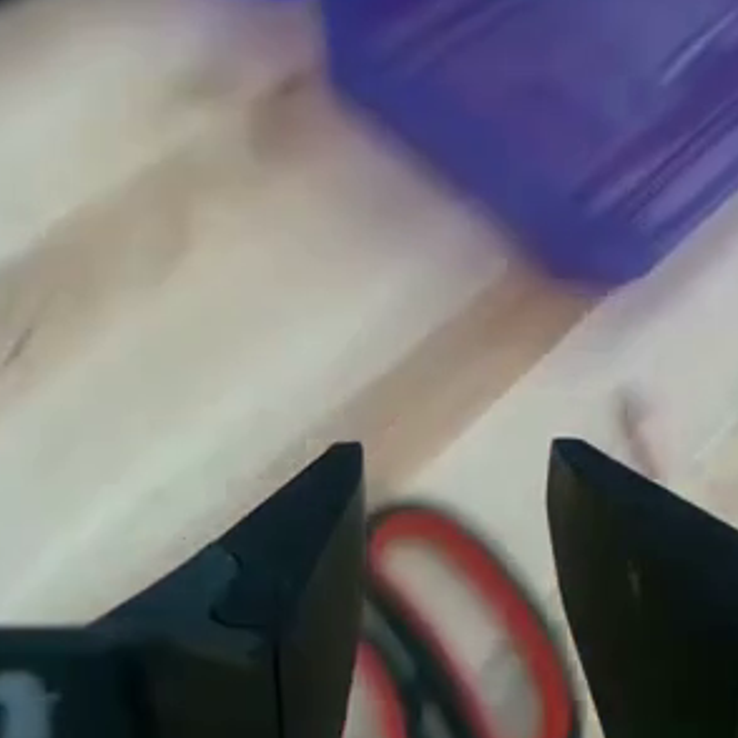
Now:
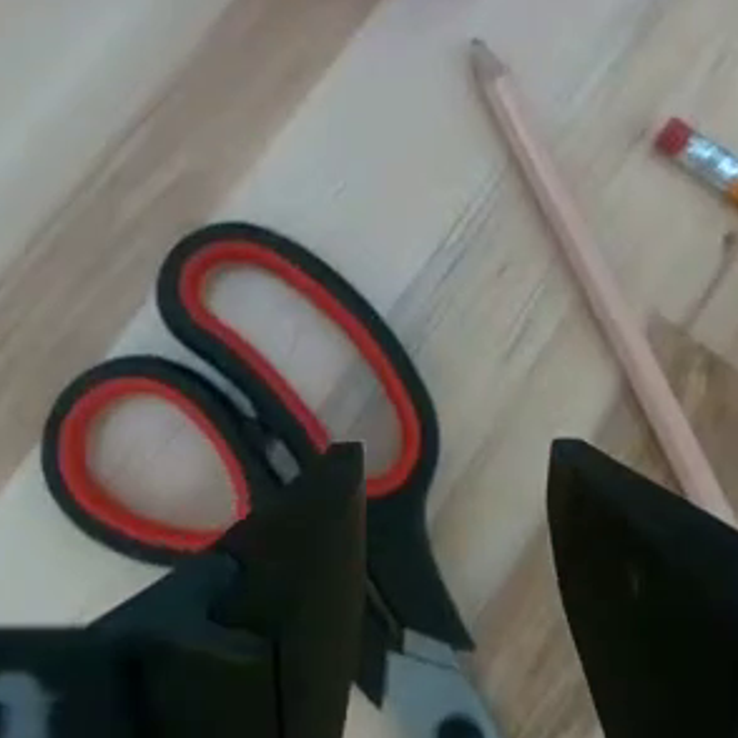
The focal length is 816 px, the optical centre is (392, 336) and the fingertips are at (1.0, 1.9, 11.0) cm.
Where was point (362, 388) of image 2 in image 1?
[511, 664]
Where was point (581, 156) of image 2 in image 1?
[710, 493]
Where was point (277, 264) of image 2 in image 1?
[446, 539]
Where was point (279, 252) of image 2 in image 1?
[449, 529]
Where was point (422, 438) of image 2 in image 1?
[566, 721]
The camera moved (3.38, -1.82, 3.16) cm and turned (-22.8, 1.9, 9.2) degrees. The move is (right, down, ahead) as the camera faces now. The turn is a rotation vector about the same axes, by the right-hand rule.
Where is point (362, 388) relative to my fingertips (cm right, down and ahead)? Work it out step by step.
Same point in image 1: (511, 664)
Lens distortion: small
Corrected for the turn = (511, 664) rotated by (22.8, -1.9, -9.2) degrees = (498, 305)
Parallax in x = 498 - 362 = 136 px
Pixels from centre = 498 - 392 = 106 px
Depth = (focal length × move right - pixels from centre × move ahead) / parallax = (816 × 3.38 - 106 × 3.16) / 136 = (2758.08 - 334.96) / 136 = 2423.12 / 136 = 17.8 cm
Right of the camera = (x - centre x) × depth / focal length = (362 - 392) × 17.8 / 816 = -0.7 cm
Down from the camera = (y - centre y) × depth / focal length = (388 - 336) × 17.8 / 816 = 1.1 cm
Offset = (right, down, depth) - fingertips = (-0.7, 1.1, 17.8) - (1.0, 1.9, 11.0) = (-1.7, -0.8, 6.8) cm
Would closing now pinch that exact spot? no
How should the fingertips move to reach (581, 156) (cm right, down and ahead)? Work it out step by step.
Same point in image 1: (710, 493)
Lens distortion: small
Corrected for the turn = (710, 493) rotated by (22.8, -1.9, -9.2) degrees = (678, 114)
Parallax in x = 678 - 581 = 97 px
Pixels from centre = 678 - 392 = 286 px
Depth = (focal length × move right - pixels from centre × move ahead) / parallax = (816 × 3.38 - 286 × 3.16) / 97 = (2758.08 - 903.76) / 97 = 1854.32 / 97 = 19.1 cm
Right of the camera = (x - centre x) × depth / focal length = (581 - 392) × 19.1 / 816 = 4.4 cm
Down from the camera = (y - centre y) × depth / focal length = (156 - 336) × 19.1 / 816 = -4.2 cm
Offset = (right, down, depth) - fingertips = (4.4, -4.2, 19.1) - (1.0, 1.9, 11.0) = (3.4, -6.1, 8.1) cm
Would closing now pinch that exact spot? no
